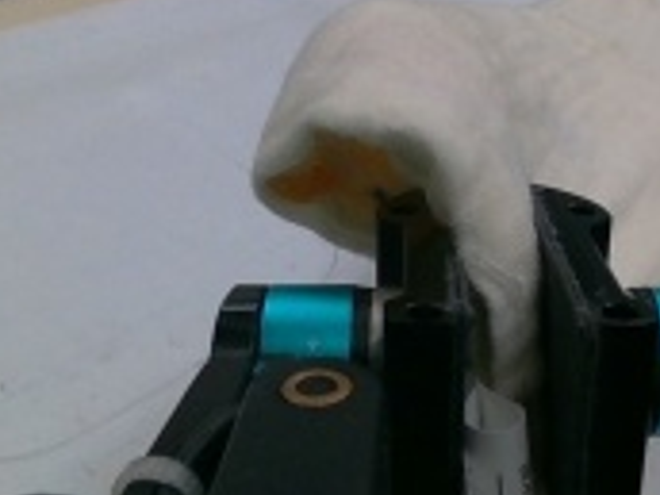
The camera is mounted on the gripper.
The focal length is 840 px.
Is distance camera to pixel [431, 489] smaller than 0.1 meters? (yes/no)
Yes
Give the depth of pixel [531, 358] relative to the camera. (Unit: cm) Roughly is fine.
9
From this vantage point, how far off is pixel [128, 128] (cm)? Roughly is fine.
36
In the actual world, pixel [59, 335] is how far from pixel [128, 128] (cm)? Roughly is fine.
12
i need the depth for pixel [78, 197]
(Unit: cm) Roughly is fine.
32
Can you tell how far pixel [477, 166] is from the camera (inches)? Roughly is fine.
4
